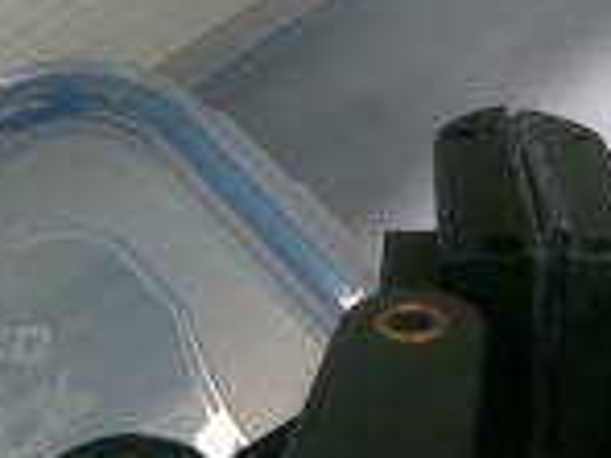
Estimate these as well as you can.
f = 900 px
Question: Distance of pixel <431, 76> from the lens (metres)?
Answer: Estimated at 0.168m.

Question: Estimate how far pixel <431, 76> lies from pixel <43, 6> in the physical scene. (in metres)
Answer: Just about 0.070m.

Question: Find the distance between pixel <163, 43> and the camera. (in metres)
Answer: Pixel <163, 43> sits about 0.162m away.

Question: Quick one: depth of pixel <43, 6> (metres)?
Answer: It's roughly 0.165m from the lens.

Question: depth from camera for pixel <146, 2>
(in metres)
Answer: It's 0.165m away.

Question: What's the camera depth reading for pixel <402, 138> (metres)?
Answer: I'd say 0.164m.

